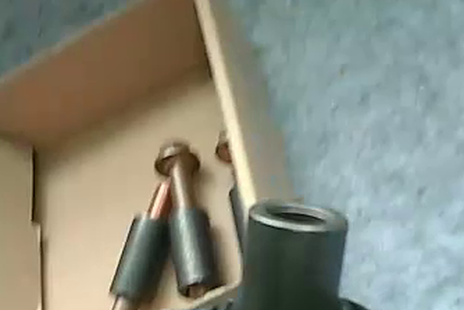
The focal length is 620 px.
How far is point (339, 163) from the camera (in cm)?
26.4
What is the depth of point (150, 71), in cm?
31.4
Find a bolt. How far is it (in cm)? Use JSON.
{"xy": [175, 163], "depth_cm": 27.7}
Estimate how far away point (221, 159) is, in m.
0.273
